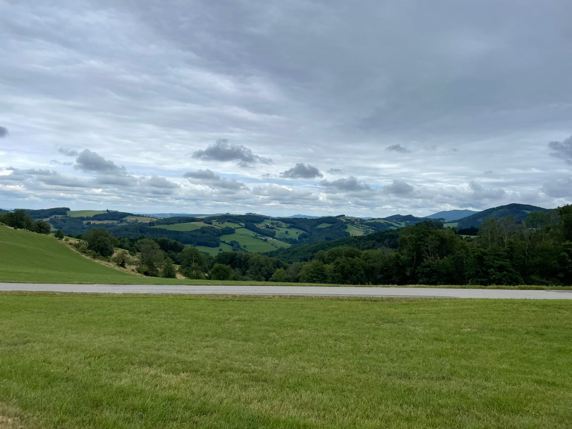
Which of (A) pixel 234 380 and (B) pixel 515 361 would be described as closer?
(A) pixel 234 380

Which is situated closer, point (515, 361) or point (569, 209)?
point (515, 361)

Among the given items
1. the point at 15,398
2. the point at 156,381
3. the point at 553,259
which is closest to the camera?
the point at 15,398

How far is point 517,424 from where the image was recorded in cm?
495

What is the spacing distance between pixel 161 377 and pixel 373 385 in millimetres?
4061

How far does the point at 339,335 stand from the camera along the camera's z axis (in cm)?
1089

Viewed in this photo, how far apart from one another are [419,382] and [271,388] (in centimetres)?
297

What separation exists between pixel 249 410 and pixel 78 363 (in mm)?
4220

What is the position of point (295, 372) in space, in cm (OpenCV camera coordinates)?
(20, 338, 730)

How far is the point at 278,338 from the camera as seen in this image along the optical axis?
1057 centimetres

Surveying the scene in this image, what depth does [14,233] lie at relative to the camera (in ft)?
239

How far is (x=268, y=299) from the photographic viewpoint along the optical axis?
778 inches

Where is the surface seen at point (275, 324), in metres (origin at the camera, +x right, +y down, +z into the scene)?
(-0.37, 4.01, 12.39)

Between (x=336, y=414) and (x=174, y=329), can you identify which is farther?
(x=174, y=329)

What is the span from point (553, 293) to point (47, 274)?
44206 millimetres

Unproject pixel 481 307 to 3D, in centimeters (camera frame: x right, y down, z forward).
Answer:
(887, 422, 1542)

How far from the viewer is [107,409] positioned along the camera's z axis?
4.91m

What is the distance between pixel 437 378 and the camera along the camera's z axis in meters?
7.09

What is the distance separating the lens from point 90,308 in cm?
1539

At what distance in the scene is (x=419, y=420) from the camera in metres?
5.08

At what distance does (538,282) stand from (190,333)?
48293 millimetres

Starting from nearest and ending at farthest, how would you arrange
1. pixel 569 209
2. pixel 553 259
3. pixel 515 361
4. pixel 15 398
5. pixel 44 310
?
pixel 15 398 < pixel 515 361 < pixel 44 310 < pixel 553 259 < pixel 569 209

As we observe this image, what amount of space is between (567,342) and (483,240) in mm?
64115
